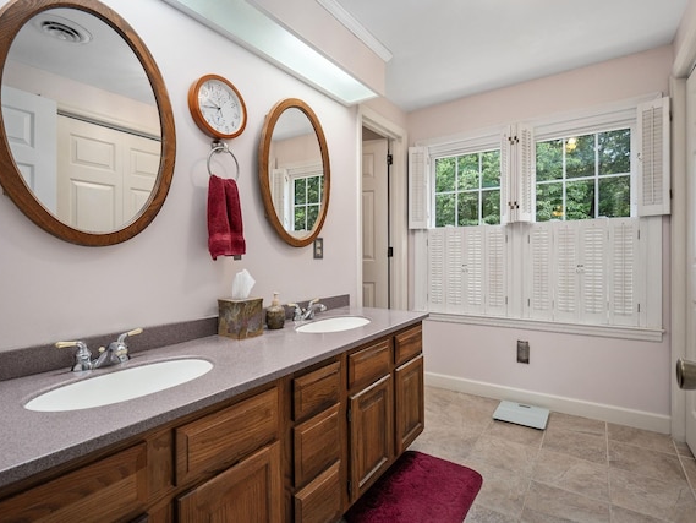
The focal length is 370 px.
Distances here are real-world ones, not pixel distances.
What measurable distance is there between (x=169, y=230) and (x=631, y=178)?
9.46ft

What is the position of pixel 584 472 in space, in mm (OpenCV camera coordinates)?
(1278, 1138, 1980)

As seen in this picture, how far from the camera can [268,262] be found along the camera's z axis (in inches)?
76.9

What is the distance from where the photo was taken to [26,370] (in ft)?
3.62

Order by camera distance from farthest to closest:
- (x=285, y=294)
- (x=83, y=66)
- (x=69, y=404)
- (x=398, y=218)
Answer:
(x=398, y=218)
(x=285, y=294)
(x=83, y=66)
(x=69, y=404)

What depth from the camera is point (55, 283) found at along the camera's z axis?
119cm

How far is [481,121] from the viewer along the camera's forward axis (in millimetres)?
3032

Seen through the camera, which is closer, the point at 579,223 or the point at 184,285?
the point at 184,285

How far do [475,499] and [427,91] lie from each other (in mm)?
2789

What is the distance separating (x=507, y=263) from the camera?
2924 mm

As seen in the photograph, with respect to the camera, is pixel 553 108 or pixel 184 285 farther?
pixel 553 108

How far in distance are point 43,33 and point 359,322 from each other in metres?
1.71

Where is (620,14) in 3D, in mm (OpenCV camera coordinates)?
(1524, -1378, 2041)

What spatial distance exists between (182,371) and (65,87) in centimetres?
101

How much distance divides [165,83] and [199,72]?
7.3 inches

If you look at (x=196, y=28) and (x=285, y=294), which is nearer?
(x=196, y=28)

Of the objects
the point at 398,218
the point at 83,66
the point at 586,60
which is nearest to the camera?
the point at 83,66

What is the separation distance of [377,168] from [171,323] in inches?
94.8

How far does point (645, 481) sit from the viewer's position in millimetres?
1883

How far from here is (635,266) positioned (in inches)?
96.4

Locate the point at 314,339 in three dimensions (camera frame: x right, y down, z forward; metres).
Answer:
(-0.14, 0.33, 1.56)

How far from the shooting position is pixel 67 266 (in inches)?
47.7

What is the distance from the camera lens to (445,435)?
2.43 meters
